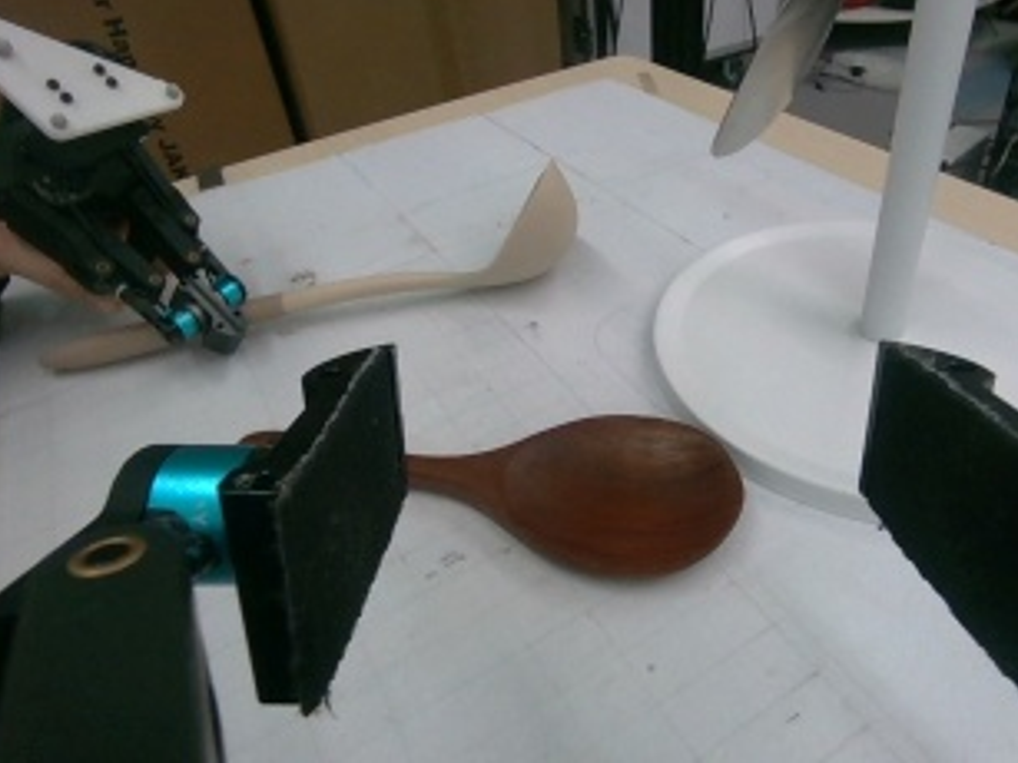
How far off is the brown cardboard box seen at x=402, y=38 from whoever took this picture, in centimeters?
181.1
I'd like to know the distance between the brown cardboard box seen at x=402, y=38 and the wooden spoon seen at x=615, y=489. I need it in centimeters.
181.3
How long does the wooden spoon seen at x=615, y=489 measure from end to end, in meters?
0.114
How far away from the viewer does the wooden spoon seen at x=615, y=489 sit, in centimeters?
27.6
